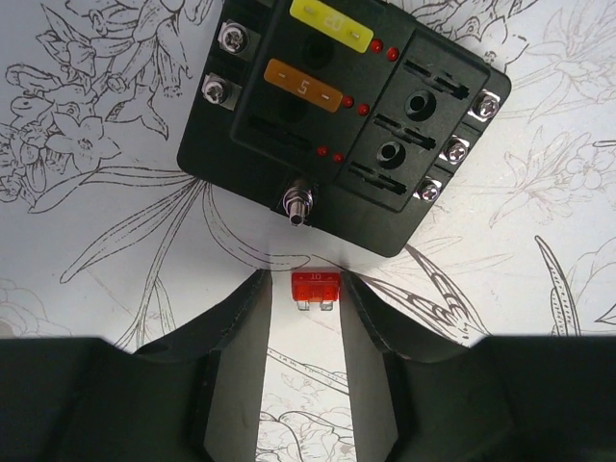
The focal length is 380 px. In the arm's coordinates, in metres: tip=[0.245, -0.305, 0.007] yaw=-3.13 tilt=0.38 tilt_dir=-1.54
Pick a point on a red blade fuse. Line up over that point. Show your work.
Red blade fuse: at (311, 288)
Spot straight below the gripper: (292, 276)
Offset right in the image ≈ 0.008 m
Offset up in the image ≈ -0.005 m
Image right, in the arm's axes = (cos(yaw), sin(yaw)) = (cos(-3.13), sin(-3.13)) = (-1.000, -0.012)
Image up, in the arm's axes = (-sin(yaw), cos(yaw)) = (0.012, -1.000)
Move = offset right × image right + offset up × image up = 0.008 × (-1.000, -0.012) + (-0.005) × (0.012, -1.000) = (-0.008, 0.005) m
New position = tip + move = (0.245, -0.305) + (-0.008, 0.005) = (0.237, -0.300) m
Distance to move = √((-0.008)² + 0.005²) = 0.009 m
Lined up to begin with (within 0.02 m)? 0.009 < 0.02, so yes
